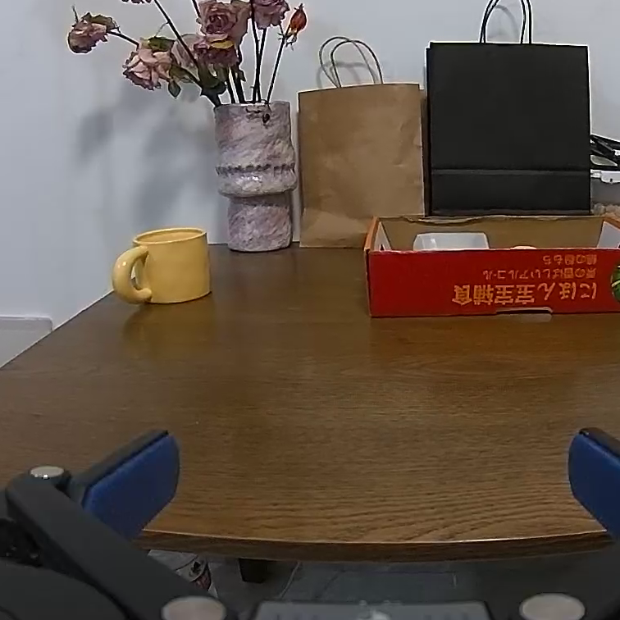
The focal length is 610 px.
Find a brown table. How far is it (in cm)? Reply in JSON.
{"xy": [421, 385], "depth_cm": 47.6}
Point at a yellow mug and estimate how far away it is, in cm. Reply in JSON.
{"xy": [166, 266], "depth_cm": 69.1}
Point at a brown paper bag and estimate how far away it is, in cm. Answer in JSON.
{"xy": [359, 163], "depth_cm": 97.4}
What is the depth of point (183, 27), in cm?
98.6
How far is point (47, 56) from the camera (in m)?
1.015
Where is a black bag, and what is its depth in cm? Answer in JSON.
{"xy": [508, 130], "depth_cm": 90.4}
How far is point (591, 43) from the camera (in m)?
0.959
